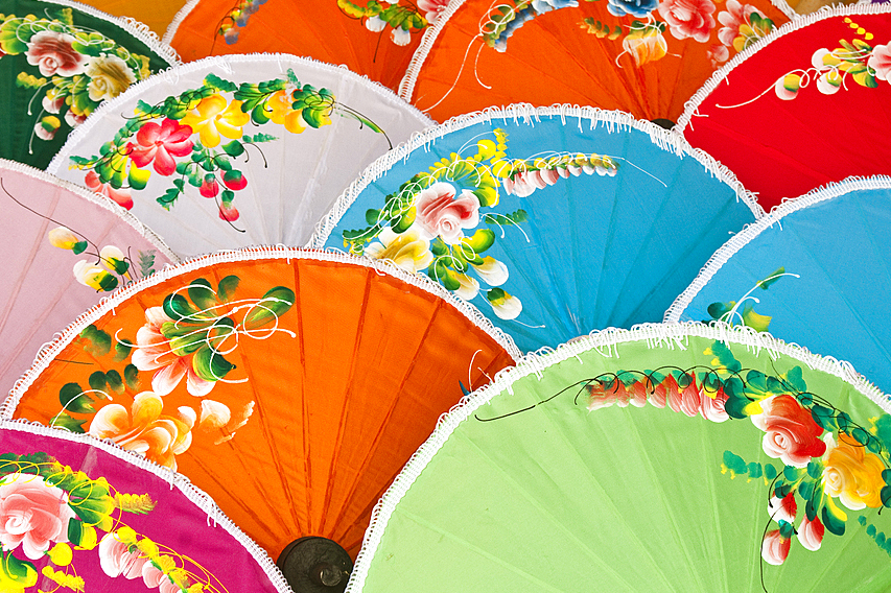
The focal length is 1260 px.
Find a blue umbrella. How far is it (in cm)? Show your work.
Location: (546, 215)
Edges: (333, 209), (750, 221)
Apparent span = sqrt((750 - 333)^2 + (221 - 209)^2) = 417 px
True span ≈ 62.8 cm
Distance = focal length * true span / apparent span = 1260 * 62.8 / 417 = 189.8 cm
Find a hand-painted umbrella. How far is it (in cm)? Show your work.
Location: (271, 381)
Edges: (12, 394), (509, 360)
Apparent span = sqrt((509 - 12)^2 + (394 - 360)^2) = 498 px
True span ≈ 68.3 cm
Distance = focal length * true span / apparent span = 1260 * 68.3 / 498 = 172.8 cm
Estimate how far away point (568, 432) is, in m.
1.559
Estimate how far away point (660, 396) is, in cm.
158.3
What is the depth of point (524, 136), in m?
1.923
